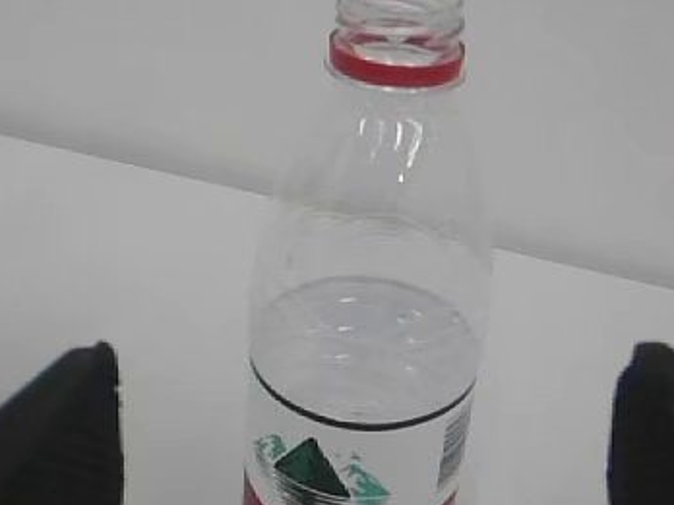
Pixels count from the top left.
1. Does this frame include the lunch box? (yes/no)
No.
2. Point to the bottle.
<368, 391>
